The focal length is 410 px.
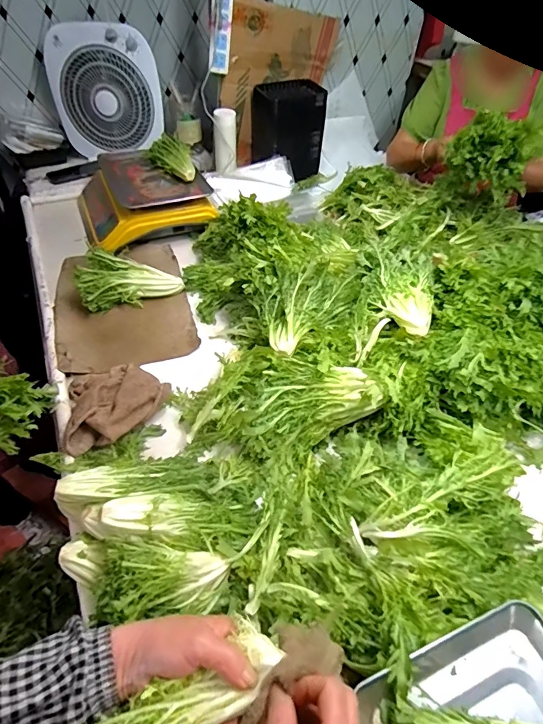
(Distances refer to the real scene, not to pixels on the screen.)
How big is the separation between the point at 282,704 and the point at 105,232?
3.448ft

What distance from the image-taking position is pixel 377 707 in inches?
15.86

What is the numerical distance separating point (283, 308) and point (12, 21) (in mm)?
1226

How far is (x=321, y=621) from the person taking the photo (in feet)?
1.566

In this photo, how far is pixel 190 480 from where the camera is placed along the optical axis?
0.588 m

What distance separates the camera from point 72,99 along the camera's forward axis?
1.241 m

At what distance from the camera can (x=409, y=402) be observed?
680 millimetres

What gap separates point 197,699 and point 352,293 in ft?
2.189

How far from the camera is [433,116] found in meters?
1.252

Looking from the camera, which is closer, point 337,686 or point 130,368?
point 337,686

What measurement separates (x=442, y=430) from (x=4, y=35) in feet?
5.161

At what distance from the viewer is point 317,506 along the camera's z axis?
1.926 feet

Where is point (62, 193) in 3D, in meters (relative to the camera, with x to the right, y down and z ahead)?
(-0.620, -0.497, 1.214)

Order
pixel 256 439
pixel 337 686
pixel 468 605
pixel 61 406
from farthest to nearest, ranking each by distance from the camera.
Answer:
1. pixel 61 406
2. pixel 256 439
3. pixel 468 605
4. pixel 337 686

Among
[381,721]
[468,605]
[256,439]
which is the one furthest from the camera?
[256,439]

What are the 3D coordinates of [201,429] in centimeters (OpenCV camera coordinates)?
(-11.7, 11.3, 68.7)

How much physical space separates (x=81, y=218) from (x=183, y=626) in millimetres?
1138

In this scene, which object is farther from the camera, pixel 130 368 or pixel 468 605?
pixel 130 368

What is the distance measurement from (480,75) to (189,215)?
951mm

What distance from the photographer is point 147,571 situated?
482mm

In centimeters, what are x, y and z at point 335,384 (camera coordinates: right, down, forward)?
(10.6, 3.7, 68.2)

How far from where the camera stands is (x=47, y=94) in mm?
1292
